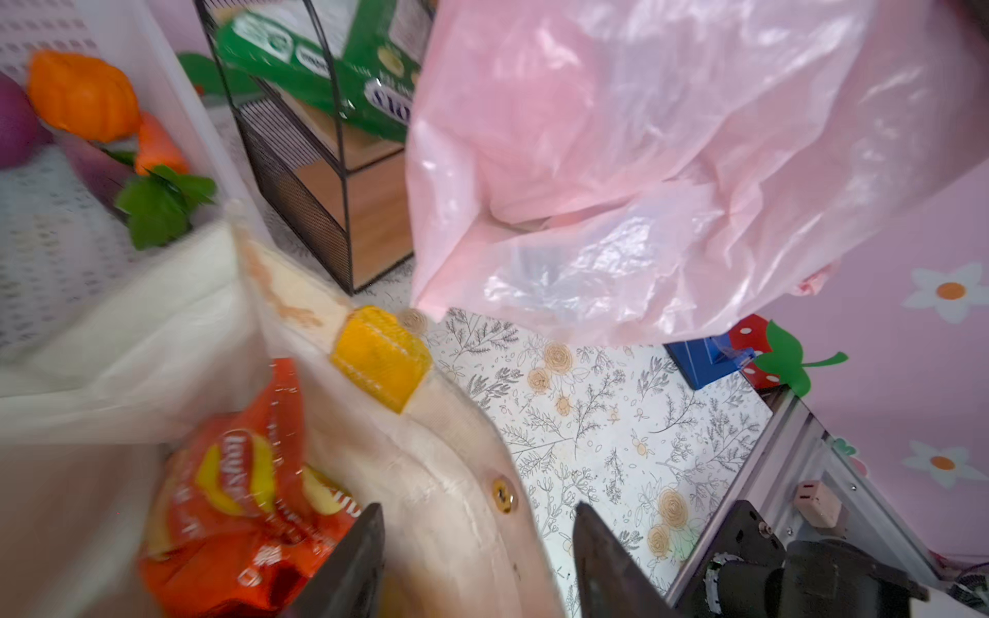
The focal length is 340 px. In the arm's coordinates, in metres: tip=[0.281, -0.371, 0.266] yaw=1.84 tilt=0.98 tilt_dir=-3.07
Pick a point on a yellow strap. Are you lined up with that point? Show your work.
Yellow strap: at (381, 356)
Spot straight below the gripper: (395, 522)
Gap right in the image ≈ -0.030 m
Gap up in the image ≈ 0.062 m
Image right, in the arm's axes = (cos(yaw), sin(yaw)) = (cos(1.84), sin(1.84)) = (-0.266, 0.964)
Image up, in the arm's axes = (-sin(yaw), cos(yaw)) = (-0.964, -0.266)
Move = gap right · image right + gap up · image up = -0.030 · (-0.266, 0.964) + 0.062 · (-0.964, -0.266) = (-0.052, -0.045) m
Goal = tip + move = (0.281, -0.371) + (-0.052, -0.045) = (0.229, -0.416) m
Distance to move = √((-0.052)² + (-0.045)²) = 0.069 m
Lined up (within 0.02 m)? 0.069 ≥ 0.02, so no
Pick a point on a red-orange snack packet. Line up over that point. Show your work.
Red-orange snack packet: at (236, 482)
Spot straight below the gripper: (395, 522)
Gap right in the image ≈ -0.083 m
Gap up in the image ≈ 0.016 m
Image right, in the arm's axes = (cos(yaw), sin(yaw)) = (cos(1.84), sin(1.84)) = (-0.266, 0.964)
Image up, in the arm's axes = (-sin(yaw), cos(yaw)) = (-0.964, -0.266)
Move = gap right · image right + gap up · image up = -0.083 · (-0.266, 0.964) + 0.016 · (-0.964, -0.266) = (0.007, -0.084) m
Goal = tip + move = (0.281, -0.371) + (0.007, -0.084) = (0.288, -0.455) m
Distance to move = √(0.007² + (-0.084)²) = 0.084 m
Lined up before the move (within 0.02 m)? 0.084 ≥ 0.02, so no
